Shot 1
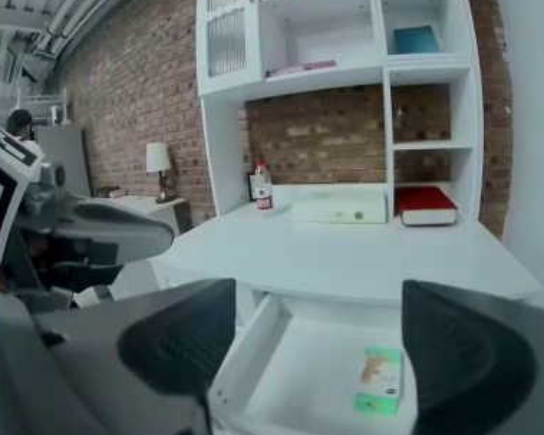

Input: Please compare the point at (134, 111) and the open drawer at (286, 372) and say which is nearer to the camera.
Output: The open drawer at (286, 372).
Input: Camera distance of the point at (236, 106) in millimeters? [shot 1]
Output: Approximately 977 millimetres.
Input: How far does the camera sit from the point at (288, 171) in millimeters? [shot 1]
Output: Approximately 1087 millimetres.
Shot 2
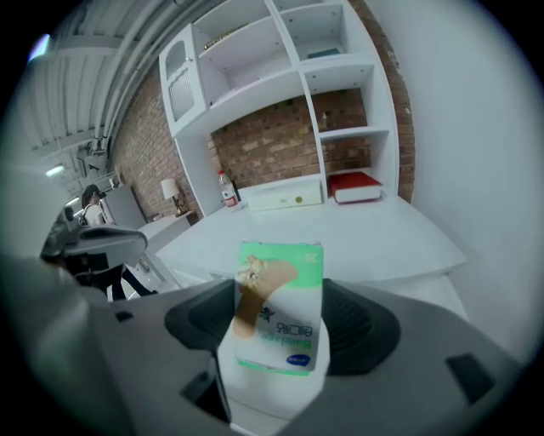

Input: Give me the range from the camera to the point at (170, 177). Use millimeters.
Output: Approximately 1128 millimetres.
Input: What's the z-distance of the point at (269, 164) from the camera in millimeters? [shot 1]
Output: Approximately 1123 millimetres.
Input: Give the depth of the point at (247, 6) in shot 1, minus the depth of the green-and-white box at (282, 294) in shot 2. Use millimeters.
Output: 478 millimetres.
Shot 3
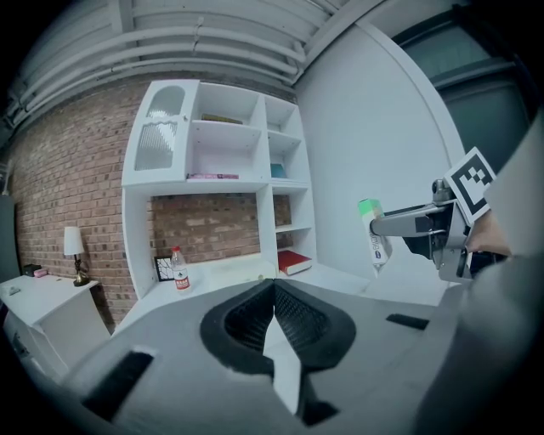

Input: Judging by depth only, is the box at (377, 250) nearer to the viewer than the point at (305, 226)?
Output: Yes.
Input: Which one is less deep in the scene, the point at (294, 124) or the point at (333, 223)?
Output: The point at (294, 124).
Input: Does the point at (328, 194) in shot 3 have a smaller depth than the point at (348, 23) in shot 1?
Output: No.
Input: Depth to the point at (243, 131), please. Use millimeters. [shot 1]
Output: Approximately 1120 millimetres.
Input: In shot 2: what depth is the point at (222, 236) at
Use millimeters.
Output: Approximately 463 millimetres.
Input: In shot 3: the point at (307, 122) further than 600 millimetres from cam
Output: Yes.
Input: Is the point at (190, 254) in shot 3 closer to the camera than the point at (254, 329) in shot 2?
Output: No.
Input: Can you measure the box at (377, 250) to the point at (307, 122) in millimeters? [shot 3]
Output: Approximately 1472 millimetres.
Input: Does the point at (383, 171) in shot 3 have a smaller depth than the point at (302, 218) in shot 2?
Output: No.
